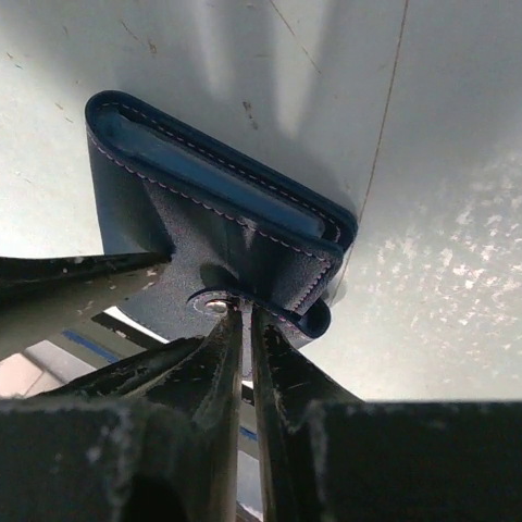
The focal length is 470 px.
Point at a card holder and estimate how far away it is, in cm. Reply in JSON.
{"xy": [201, 206], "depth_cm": 11.7}
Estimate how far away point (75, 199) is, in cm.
18.5
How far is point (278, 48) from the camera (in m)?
0.090
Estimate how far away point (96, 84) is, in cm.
12.5
